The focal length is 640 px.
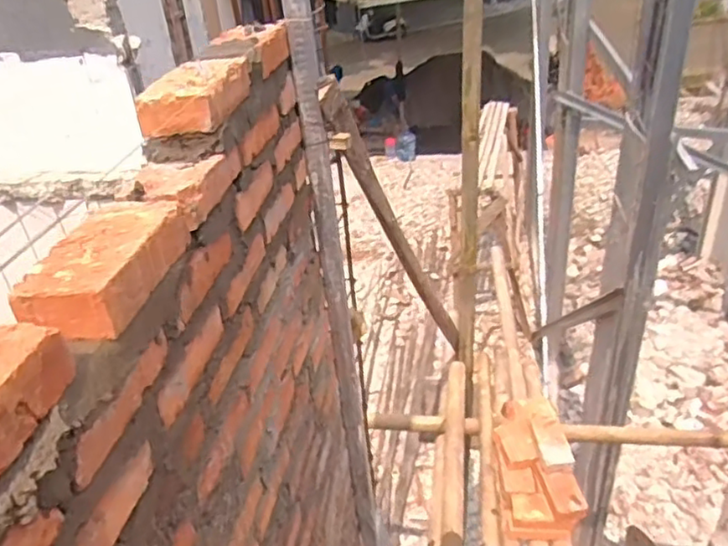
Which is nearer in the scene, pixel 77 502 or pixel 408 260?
pixel 77 502

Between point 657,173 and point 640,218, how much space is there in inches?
6.89

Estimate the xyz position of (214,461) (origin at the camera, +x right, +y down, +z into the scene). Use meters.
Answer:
(-0.154, 0.195, 0.664)

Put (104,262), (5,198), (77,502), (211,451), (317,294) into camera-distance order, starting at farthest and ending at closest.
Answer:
(5,198) → (317,294) → (211,451) → (104,262) → (77,502)

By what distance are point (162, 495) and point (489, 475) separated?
4.502 feet

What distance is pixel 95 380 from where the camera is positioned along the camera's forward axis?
1.494 feet

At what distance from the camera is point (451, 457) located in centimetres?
182.2

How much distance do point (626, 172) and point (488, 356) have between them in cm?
78.3

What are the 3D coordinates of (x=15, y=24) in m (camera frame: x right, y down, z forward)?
(-1.143, -0.815, 2.106)

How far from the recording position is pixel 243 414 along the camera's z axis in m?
0.751

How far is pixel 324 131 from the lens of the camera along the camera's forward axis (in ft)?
3.257

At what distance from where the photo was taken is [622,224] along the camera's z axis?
2.297 metres

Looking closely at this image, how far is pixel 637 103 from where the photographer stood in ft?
6.837

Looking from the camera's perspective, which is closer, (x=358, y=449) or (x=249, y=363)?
(x=249, y=363)

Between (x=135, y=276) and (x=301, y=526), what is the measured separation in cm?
61.8

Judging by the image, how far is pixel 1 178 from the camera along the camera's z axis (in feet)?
7.770

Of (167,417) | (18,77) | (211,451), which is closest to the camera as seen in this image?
(167,417)

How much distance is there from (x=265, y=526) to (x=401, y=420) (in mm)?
1217

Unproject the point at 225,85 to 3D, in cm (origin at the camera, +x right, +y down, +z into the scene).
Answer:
(-15.0, -20.3, 69.7)

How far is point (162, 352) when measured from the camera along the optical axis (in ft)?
1.801

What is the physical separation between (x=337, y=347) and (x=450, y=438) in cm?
82.7

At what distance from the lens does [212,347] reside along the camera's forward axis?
2.163 ft
